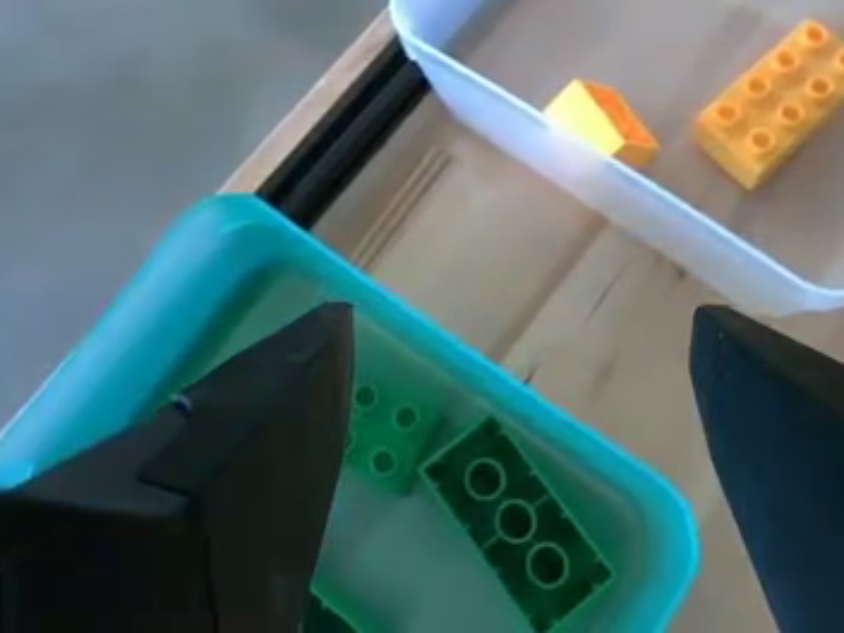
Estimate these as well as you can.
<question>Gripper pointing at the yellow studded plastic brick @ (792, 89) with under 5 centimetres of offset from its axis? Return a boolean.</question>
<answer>false</answer>
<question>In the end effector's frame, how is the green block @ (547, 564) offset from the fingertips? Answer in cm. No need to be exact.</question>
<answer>2 centimetres to the right; 14 centimetres down; 10 centimetres forward</answer>
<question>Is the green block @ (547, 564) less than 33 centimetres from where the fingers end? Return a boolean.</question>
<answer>true</answer>
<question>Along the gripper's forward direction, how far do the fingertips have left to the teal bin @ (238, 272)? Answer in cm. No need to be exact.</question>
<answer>17 centimetres</answer>
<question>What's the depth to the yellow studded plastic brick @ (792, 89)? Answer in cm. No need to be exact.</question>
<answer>29 centimetres</answer>
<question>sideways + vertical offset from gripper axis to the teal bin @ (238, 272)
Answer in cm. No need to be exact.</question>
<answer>10 centimetres to the left; 7 centimetres down</answer>
